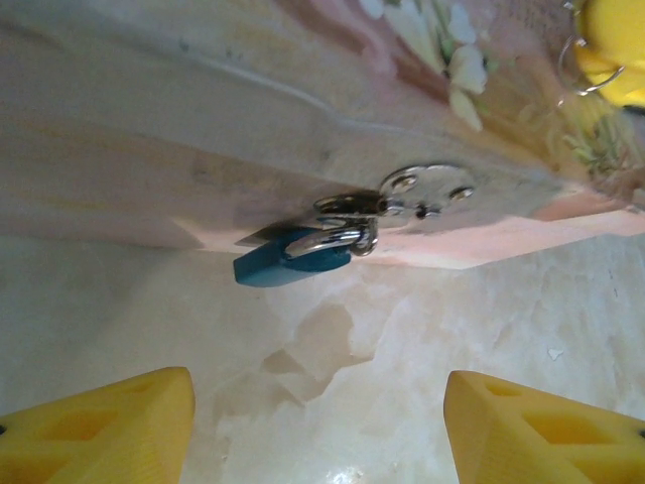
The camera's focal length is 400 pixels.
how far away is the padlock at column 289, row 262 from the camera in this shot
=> The padlock at column 289, row 262 sits about 10.1 cm away.
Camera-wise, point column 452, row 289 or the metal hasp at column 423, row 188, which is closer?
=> The nearer one is the metal hasp at column 423, row 188.
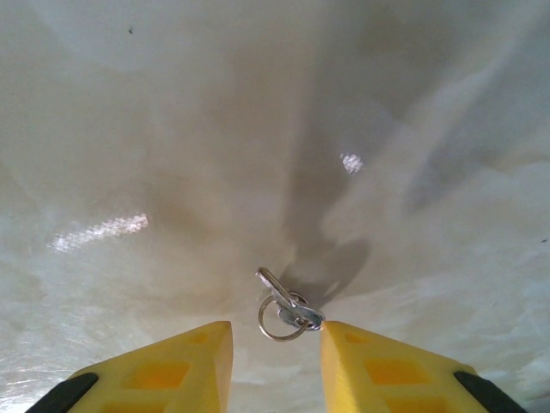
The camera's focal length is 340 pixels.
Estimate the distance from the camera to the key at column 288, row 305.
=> 9.7 cm from the camera.
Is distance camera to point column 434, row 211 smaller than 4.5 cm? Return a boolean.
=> false
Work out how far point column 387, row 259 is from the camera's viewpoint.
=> The depth is 9.7 cm.
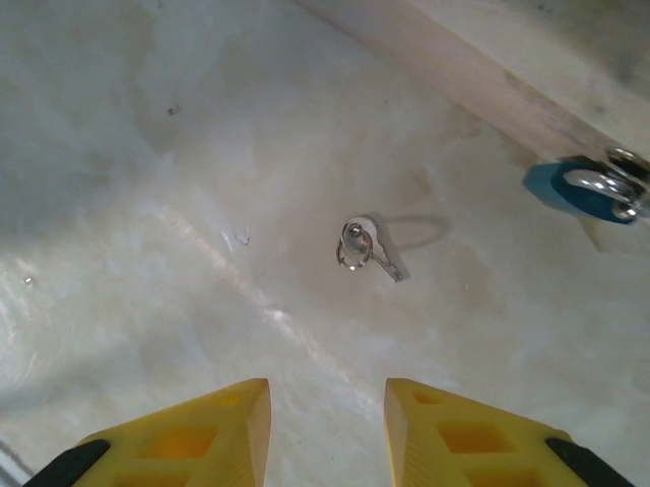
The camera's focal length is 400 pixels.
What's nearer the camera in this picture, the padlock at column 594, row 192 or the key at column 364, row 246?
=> The padlock, I think.
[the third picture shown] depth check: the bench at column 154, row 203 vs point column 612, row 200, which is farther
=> Looks like the bench at column 154, row 203.
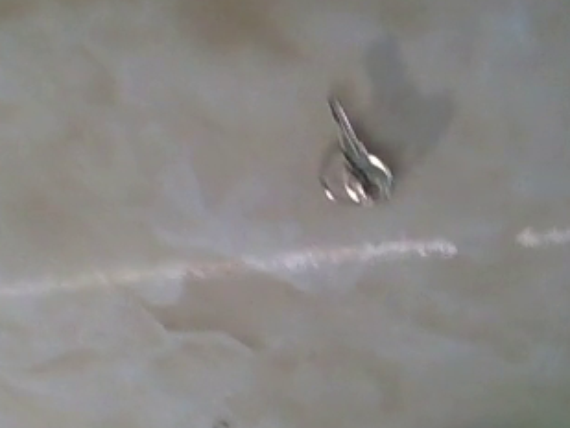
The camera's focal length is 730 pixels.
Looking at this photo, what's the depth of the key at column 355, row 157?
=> 19.3 cm.
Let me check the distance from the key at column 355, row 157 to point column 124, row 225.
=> My estimate is 6.8 cm.
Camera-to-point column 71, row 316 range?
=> I'd say 21.9 cm.
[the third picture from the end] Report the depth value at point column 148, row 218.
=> I'd say 8.2 cm.
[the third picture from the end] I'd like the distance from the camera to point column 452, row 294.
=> The depth is 10.7 cm.
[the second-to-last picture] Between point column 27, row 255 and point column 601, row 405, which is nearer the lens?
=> It's point column 601, row 405.
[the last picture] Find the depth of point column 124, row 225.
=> Roughly 20.7 cm.
